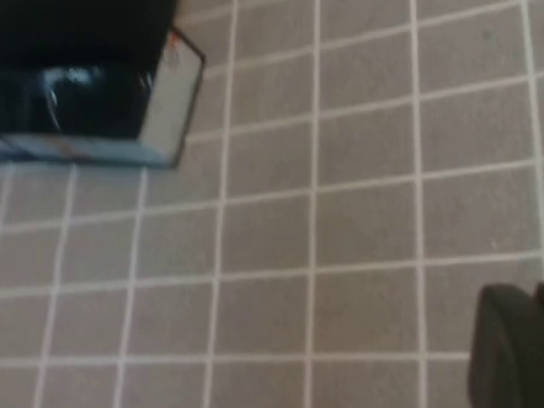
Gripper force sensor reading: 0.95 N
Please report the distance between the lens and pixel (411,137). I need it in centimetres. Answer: 34.3 centimeters
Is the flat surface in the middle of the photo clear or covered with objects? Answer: The middle of the surface is clear, with no objects resting on it.
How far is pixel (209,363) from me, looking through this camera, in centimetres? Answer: 35.0 centimeters
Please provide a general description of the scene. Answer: The photo shows a greyish-brown surface marked with a grid of pale lines. A dark, glossy object with a pale side is partly visible in the upper left corner, and a dark, rounded shape enters the frame at the lower right. The image is somewhat blurry.
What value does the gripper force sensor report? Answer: The gripper force sensor reports 0.95 N.
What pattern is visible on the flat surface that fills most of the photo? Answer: The surface bears a grid of pale lines that divides it into tile-like sections.
